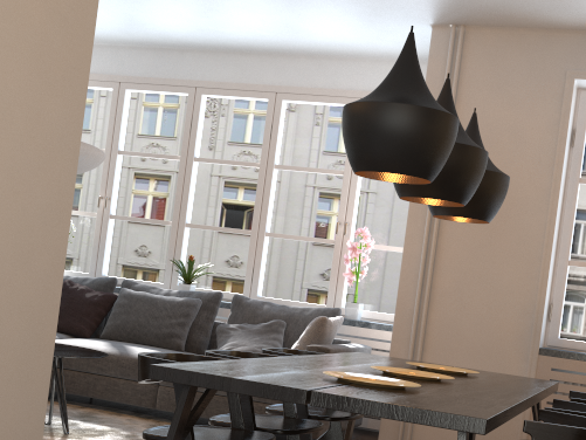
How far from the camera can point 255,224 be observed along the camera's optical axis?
8.09 metres

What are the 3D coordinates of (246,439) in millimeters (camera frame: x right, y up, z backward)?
(-171, -801, -3733)

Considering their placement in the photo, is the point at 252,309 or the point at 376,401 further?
the point at 252,309

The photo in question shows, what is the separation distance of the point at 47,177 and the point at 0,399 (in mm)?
352

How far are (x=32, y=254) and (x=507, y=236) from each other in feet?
17.1

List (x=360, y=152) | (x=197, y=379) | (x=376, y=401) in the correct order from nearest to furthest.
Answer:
(x=376, y=401)
(x=197, y=379)
(x=360, y=152)

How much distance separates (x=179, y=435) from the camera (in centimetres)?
338

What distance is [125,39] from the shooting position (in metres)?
8.45

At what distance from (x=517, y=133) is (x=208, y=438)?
11.8ft

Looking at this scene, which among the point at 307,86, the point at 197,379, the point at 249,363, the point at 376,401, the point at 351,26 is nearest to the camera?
the point at 376,401

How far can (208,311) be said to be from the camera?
24.5 ft

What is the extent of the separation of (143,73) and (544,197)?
12.0ft

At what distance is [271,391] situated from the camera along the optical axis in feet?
10.3

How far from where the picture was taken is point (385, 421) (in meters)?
6.63

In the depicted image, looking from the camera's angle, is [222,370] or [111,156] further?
[111,156]

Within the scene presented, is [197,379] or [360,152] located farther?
[360,152]

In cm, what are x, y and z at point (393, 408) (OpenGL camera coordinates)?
(30, -56, -303)

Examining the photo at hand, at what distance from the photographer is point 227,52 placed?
8.32 meters

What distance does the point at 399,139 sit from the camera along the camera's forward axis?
3490mm

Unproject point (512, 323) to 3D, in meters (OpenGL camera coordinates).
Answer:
(1.38, -0.65, -6.44)

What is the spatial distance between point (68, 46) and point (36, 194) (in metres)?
0.24

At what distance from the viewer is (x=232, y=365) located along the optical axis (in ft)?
12.0

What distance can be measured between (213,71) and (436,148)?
503cm
